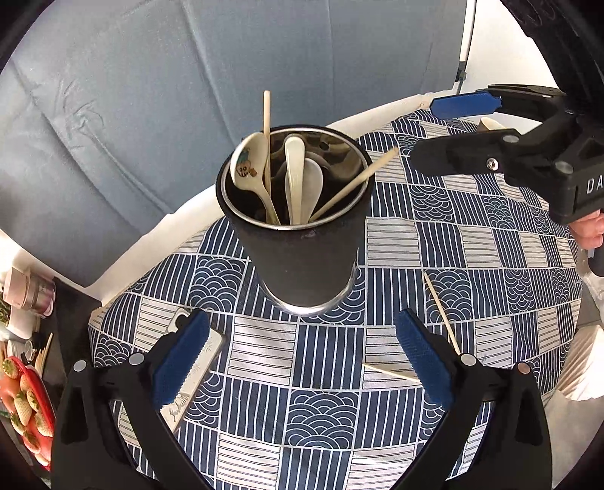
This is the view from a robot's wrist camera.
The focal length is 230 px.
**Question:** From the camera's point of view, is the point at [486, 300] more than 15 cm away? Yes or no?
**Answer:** yes

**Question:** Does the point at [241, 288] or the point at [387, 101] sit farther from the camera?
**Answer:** the point at [387, 101]

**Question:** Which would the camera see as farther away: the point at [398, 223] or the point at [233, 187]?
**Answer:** the point at [398, 223]

